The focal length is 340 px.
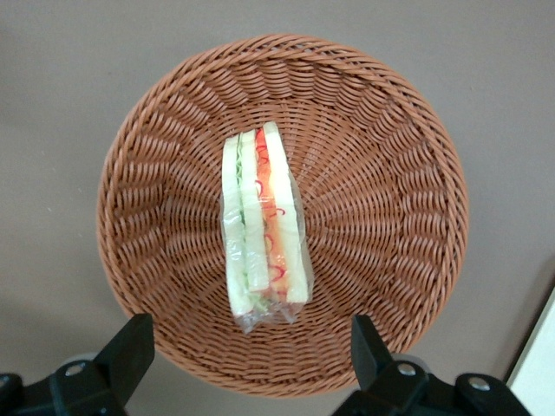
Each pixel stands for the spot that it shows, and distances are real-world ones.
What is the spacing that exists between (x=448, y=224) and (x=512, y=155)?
0.111 m

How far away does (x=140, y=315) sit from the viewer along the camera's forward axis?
0.464ft

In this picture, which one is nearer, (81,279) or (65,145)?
(65,145)

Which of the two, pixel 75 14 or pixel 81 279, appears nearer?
pixel 75 14

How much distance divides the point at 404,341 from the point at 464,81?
23.4 centimetres

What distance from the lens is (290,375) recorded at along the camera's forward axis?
0.298 metres

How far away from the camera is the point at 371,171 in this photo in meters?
0.295

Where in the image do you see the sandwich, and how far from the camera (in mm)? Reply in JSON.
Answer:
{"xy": [263, 230], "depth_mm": 211}

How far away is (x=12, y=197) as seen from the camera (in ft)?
1.036

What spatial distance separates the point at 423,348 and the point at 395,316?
3.25 inches

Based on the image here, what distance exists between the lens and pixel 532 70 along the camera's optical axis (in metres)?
0.295

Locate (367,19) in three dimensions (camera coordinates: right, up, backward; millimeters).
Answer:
(75, 167, -288)

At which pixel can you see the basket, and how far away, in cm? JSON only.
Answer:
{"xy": [390, 173], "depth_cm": 30.0}

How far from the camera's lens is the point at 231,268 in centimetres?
20.6

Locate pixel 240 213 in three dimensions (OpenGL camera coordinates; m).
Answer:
(-0.026, -0.001, -0.220)

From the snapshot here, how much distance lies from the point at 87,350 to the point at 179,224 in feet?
0.565

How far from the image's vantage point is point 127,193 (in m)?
0.271

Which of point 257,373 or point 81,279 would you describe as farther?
point 81,279

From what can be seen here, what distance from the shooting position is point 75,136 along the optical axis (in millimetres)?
306
